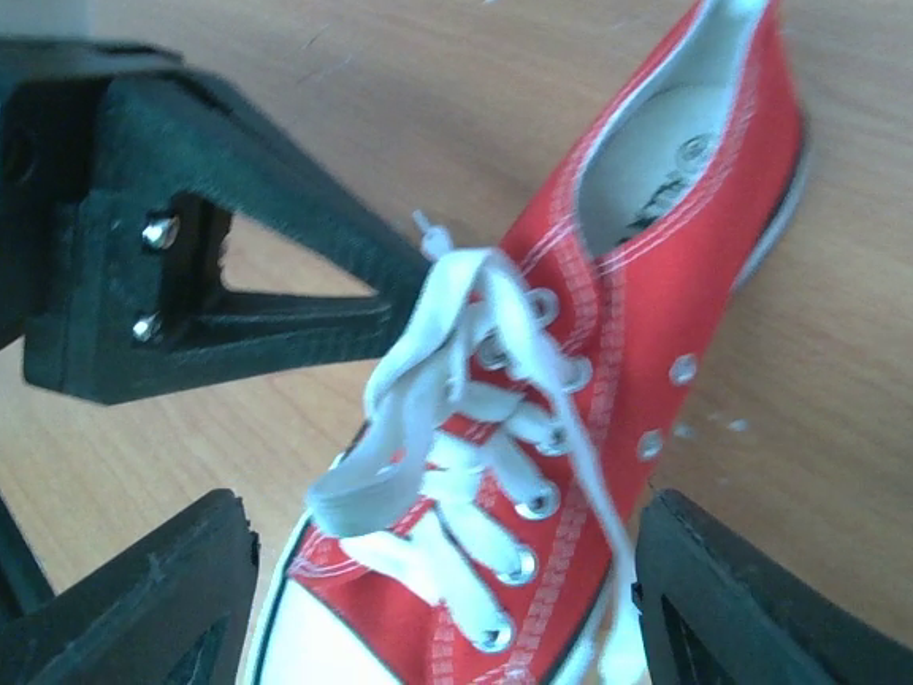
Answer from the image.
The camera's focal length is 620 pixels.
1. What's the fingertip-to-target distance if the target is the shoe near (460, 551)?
62 millimeters.
